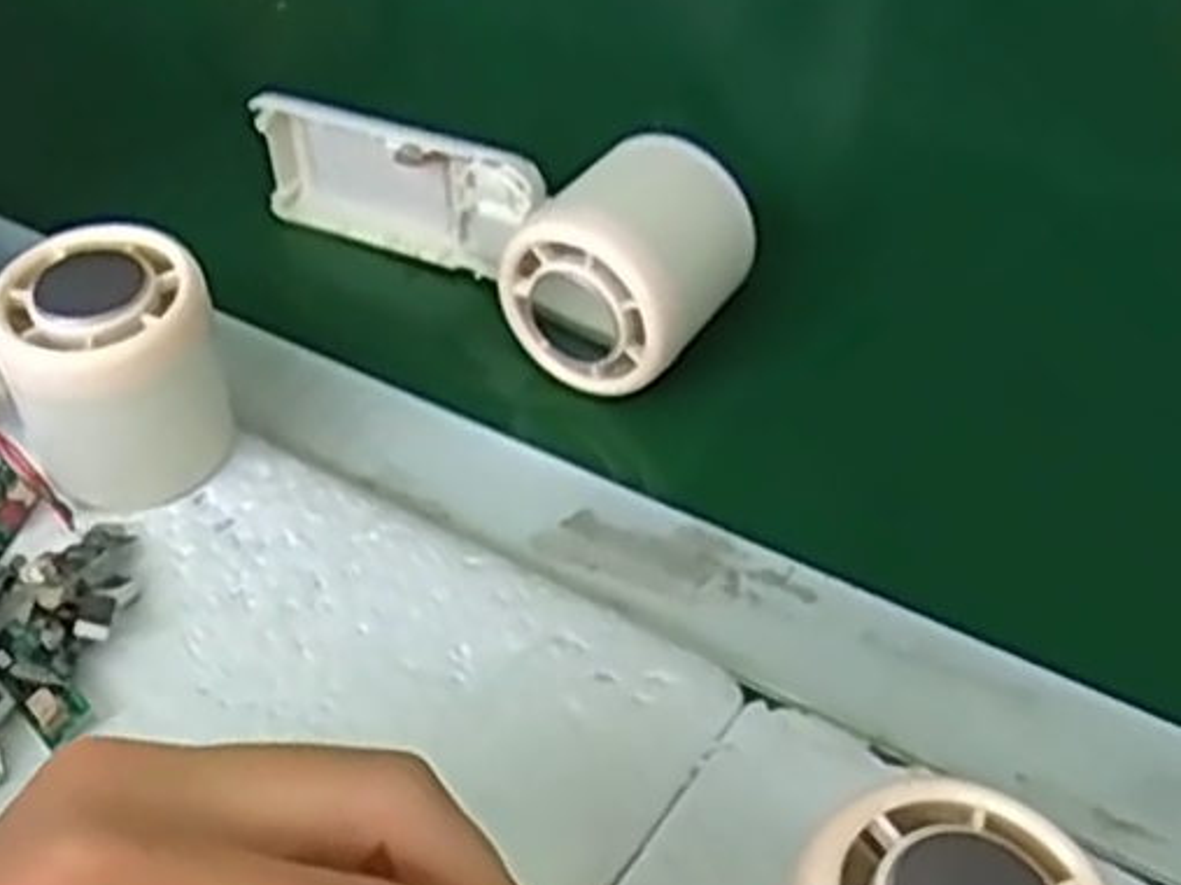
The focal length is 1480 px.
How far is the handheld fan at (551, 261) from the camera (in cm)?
44.7
